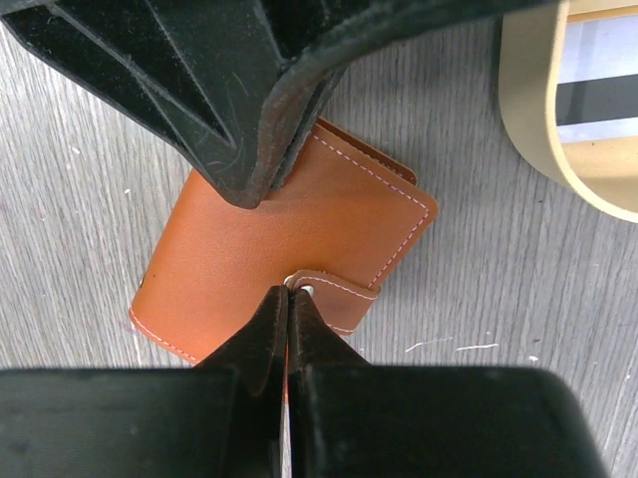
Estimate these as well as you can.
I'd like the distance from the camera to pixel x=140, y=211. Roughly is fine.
0.17 metres

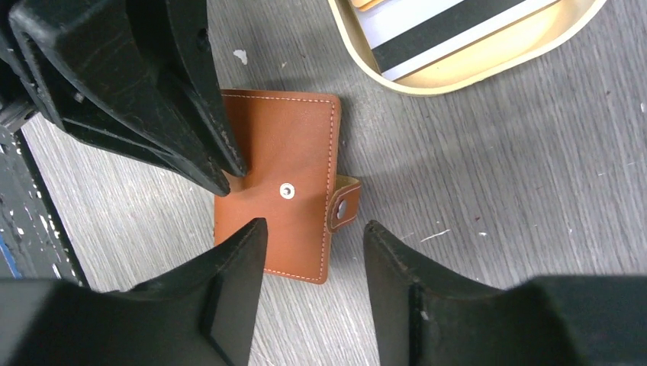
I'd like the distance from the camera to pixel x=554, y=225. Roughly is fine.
0.17 metres

